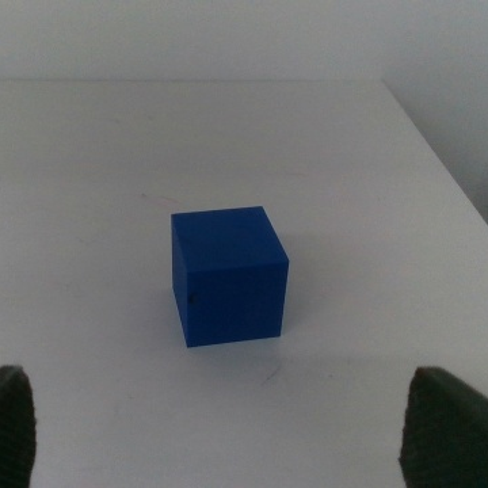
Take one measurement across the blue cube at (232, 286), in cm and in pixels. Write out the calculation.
True size ≈ 6.8 cm
Opposite edges: (225, 210), (237, 341)
Apparent size = √((237 − 225)² + (341 − 210)²) = 132 px
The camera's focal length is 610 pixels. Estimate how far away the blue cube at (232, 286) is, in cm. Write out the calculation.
Distance = focal length × true size ÷ apparent size = 610 × 6.8 ÷ 132 = 31.4 cm
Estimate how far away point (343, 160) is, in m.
0.48
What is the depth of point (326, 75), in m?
0.62
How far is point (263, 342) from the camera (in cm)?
31.6
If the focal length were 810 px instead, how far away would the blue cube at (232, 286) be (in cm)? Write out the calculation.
Distance = focal length × true size ÷ apparent size = 810 × 6.8 ÷ 132 = 41.7 cm
